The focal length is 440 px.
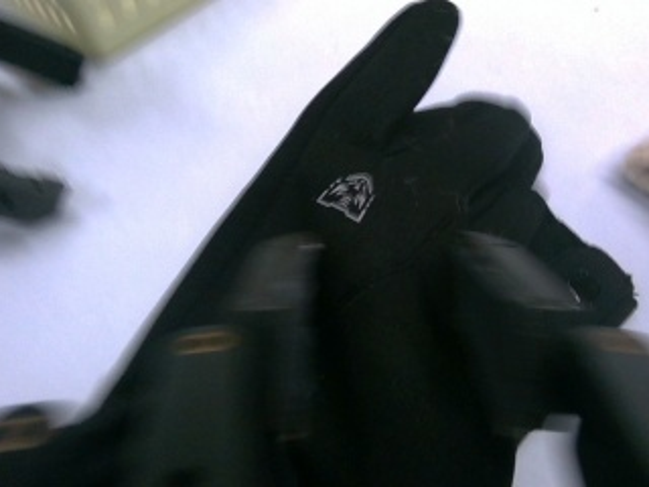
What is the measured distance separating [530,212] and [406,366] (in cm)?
8.4

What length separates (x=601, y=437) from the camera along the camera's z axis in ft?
0.183

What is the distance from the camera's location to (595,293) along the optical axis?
13.2cm

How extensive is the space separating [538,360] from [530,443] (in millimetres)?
70

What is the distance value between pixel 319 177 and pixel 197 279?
5.7 cm

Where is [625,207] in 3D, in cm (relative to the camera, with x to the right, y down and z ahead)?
(11.9, -1.4, 16.7)

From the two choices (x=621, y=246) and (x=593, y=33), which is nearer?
(x=621, y=246)

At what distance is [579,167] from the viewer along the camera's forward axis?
18.0cm

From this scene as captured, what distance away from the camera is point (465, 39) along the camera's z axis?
23.1 centimetres

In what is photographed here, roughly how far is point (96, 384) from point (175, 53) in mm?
175

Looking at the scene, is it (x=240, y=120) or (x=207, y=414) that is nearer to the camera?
(x=207, y=414)

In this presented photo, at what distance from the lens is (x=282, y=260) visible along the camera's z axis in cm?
9.2

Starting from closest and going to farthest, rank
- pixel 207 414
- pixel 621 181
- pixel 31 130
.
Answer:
pixel 207 414
pixel 621 181
pixel 31 130

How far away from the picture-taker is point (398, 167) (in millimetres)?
158

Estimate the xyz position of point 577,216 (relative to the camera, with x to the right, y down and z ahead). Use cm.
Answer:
(9.9, -1.1, 16.7)

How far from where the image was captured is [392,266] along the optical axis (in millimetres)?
130

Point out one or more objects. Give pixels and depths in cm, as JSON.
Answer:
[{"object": "black glove", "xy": [396, 203], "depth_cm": 14.5}]

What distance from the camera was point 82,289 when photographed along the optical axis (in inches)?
6.68
